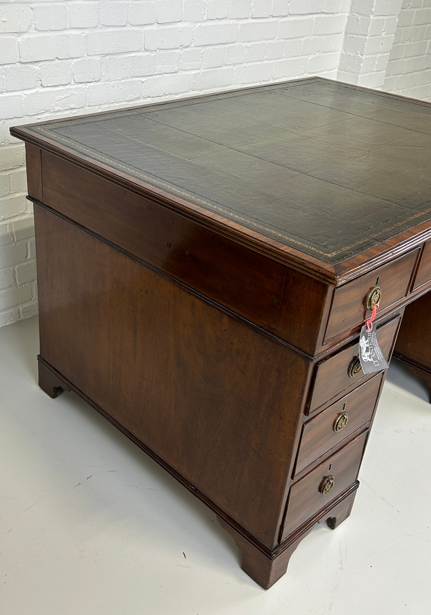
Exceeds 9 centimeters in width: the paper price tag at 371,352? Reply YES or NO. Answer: NO
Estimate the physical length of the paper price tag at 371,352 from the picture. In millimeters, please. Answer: Looks like 99 millimeters.
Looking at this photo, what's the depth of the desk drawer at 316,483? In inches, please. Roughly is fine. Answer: The desk drawer at 316,483 sits about 82 inches away.
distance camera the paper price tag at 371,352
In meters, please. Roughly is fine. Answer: About 1.91 meters.
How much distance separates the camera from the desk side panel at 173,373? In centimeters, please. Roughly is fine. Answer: Close to 213 centimeters.
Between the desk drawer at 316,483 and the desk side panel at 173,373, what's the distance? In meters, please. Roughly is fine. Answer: Approximately 0.41 meters.
